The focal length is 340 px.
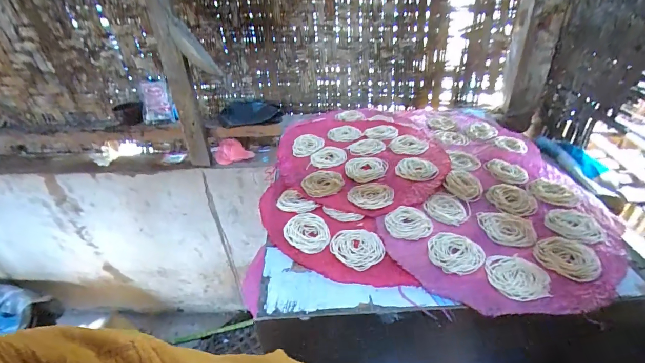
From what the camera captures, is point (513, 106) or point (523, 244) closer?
point (523, 244)

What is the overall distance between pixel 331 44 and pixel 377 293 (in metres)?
0.780

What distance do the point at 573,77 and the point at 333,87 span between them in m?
0.661

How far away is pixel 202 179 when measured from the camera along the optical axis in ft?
3.747

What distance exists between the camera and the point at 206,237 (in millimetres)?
1285

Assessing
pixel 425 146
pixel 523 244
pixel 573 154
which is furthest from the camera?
pixel 573 154

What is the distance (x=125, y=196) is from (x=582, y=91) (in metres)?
1.397

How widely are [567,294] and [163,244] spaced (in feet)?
4.198

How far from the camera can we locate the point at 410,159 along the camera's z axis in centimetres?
64.1

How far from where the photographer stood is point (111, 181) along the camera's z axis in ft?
3.717

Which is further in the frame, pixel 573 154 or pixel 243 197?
pixel 243 197

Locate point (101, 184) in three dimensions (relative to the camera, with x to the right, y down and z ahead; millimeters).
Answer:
(-748, 11, 1143)

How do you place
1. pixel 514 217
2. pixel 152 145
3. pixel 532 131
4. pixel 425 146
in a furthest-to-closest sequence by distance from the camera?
pixel 152 145, pixel 532 131, pixel 425 146, pixel 514 217

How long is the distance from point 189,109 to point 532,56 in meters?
0.988

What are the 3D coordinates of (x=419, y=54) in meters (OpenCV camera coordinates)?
(0.296, -0.390, 1.034)

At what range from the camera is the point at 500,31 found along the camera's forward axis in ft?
3.156

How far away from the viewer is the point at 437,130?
0.768 metres

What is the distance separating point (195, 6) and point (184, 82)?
0.238 metres

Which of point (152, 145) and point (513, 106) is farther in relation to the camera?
point (152, 145)

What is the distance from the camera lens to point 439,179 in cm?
58.3

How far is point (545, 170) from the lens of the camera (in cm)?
61.9

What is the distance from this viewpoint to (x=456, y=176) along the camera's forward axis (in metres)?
0.592

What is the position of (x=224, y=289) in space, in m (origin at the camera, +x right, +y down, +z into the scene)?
(-0.421, 0.468, 1.455)
